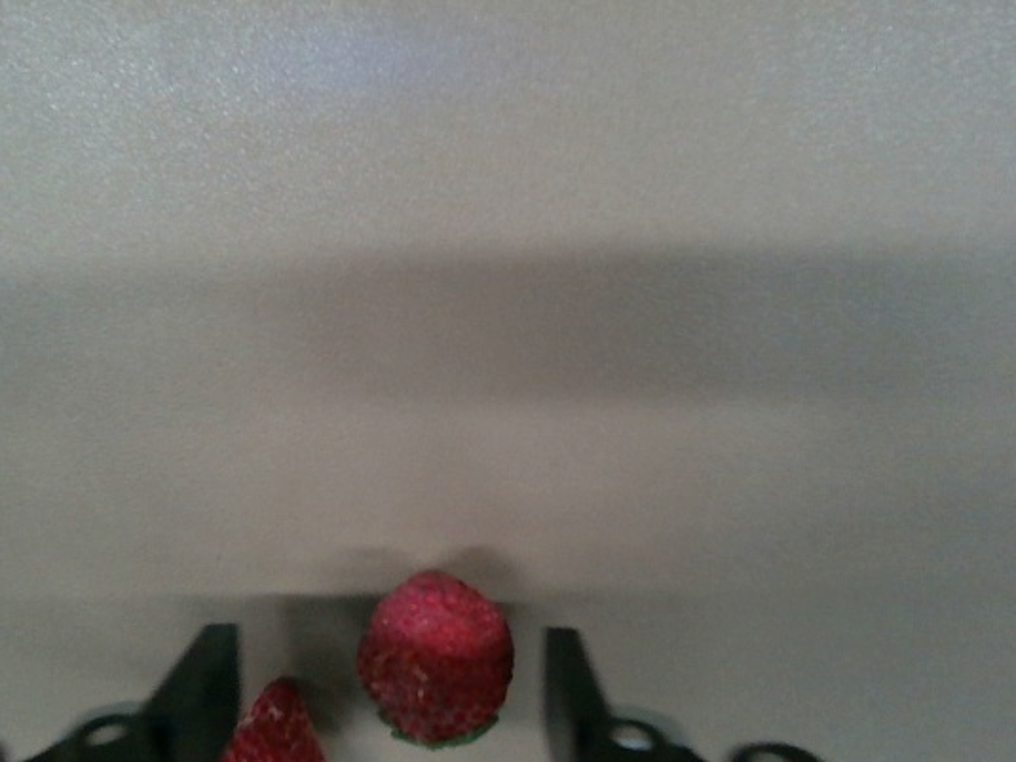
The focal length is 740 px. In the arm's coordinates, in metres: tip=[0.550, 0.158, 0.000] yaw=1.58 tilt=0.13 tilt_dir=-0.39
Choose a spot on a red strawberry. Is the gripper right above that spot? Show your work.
Red strawberry: at (433, 664)
Where the gripper would land: (396, 660)
Offset right in the picture ~ 0.010 m
Offset up in the picture ~ 0.014 m
Picture right, in the arm's axes = (cos(yaw), sin(yaw)) = (cos(1.58), sin(1.58)) = (-0.009, 1.000)
Picture up, in the arm's axes = (-sin(yaw), cos(yaw)) = (-1.000, -0.009)
Move = offset right * picture right + offset up * picture up = 0.010 * (-0.009, 1.000) + 0.014 * (-1.000, -0.009) = (-0.014, 0.010) m
Goal = tip + move = (0.550, 0.158) + (-0.014, 0.010) = (0.536, 0.168) m
Length of the move = sqrt((-0.014)**2 + 0.010**2) = 0.017 m
Lined up (within 0.02 m)? 0.017 < 0.02, so yes
